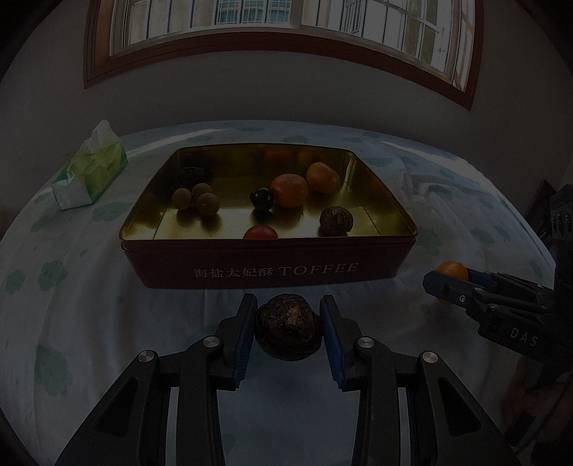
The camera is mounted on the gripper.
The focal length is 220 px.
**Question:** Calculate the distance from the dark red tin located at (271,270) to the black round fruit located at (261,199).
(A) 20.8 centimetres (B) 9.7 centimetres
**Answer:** B

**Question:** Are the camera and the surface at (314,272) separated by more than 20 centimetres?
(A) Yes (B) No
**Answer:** B

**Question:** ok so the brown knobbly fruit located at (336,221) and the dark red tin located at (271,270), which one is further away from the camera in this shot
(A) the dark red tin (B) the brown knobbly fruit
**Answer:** B

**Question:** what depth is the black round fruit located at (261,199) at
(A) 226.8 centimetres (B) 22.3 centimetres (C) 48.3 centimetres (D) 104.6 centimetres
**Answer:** B

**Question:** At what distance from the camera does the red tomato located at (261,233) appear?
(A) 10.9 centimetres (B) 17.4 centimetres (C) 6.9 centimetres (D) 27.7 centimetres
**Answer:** B

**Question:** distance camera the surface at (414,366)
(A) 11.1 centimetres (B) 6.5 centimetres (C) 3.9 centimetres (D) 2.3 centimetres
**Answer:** B

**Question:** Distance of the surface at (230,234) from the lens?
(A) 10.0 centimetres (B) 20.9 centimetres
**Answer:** B

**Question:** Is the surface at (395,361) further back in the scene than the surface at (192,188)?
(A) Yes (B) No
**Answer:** B

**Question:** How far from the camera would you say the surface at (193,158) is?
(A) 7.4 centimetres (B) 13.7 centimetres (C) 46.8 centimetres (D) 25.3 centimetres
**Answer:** D

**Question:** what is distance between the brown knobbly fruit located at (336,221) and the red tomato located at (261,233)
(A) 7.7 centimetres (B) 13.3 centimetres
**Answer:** A

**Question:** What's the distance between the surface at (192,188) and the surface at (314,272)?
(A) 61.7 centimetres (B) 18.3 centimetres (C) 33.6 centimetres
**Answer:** B

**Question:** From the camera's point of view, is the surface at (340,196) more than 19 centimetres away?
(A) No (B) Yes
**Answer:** B

